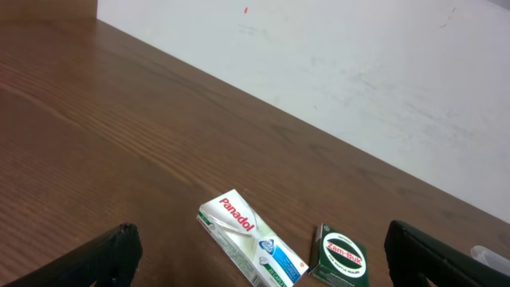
Q1. Relative to where the hand is now, is the container seen at x=492, y=254 left or right? Tell me briefly.
A1. Confirmed: right.

Q2. Along the approach axis only, how far from the fingertips to the container seen at x=492, y=254? Tell me briefly.
A2. Roughly 0.127 metres.

Q3. How much up-down offset separates the container seen at x=492, y=254 from the TCP's approach line in the tool frame? Tell me briefly.
A3. 0.157 metres down in the tool frame.

